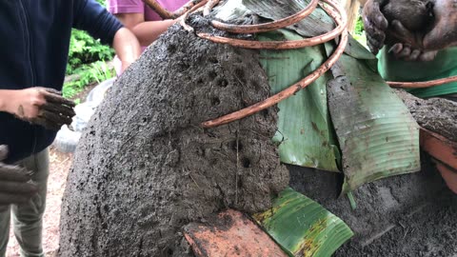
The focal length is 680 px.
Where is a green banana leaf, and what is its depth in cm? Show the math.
Position in the image: (302, 107)
Edges: (283, 29), (316, 168)
Span in the image = √((316 - 283)² + (168 - 29)²) = 143 px
Actual span ≈ 36.0 cm
Distance = focal length · actual span / span in the image = 680 · 36.0 / 143 = 171.2 cm
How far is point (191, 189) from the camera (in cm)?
165.7
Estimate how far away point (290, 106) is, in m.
1.716
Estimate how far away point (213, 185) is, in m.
1.673
